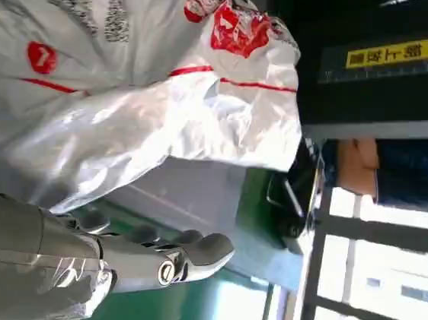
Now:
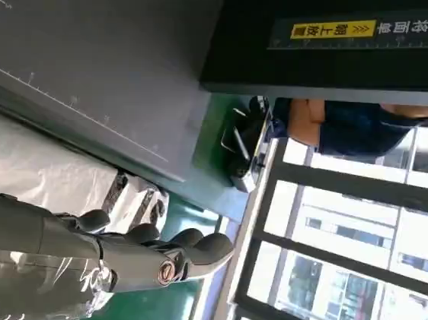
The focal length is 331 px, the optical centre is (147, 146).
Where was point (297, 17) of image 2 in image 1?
[351, 42]
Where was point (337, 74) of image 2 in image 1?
[419, 104]
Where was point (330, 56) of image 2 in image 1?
[405, 83]
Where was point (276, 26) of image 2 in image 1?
[325, 57]
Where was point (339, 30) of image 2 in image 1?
[410, 52]
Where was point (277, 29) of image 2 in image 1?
[326, 59]
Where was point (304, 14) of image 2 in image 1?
[359, 39]
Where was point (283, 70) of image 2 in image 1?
[342, 105]
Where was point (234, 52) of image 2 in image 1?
hidden
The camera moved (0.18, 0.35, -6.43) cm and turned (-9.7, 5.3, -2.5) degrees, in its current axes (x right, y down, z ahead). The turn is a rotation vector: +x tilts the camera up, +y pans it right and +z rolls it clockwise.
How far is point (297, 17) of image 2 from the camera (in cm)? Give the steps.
Same point in image 1: (351, 42)
Lens distortion: small
Without the rotation = (351, 42) rotated by (9.7, -5.3, 2.5) degrees = (328, -7)
Shift in x = 328 - 297 = 31 px
Pixels from centre = 328 - 147 = 181 px
Depth = (focal length × move right - pixels from centre × move ahead) / shift = (331 × 0.18 - 181 × (-6.43)) / 31 = (59.58 - (-1163.83)) / 31 = 1223.41 / 31 = 39.5 cm
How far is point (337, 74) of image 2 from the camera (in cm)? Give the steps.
Same point in image 1: (419, 104)
Lens distortion: small
Without the rotation = (419, 104) rotated by (9.7, -5.3, 2.5) degrees = (381, 61)
Shift in x = 381 - 337 = 44 px
Pixels from centre = 381 - 147 = 234 px
Depth = (focal length × move right - pixels from centre × move ahead) / shift = (331 × 0.18 - 234 × (-6.43)) / 44 = (59.58 - (-1504.62)) / 44 = 1564.2 / 44 = 35.6 cm
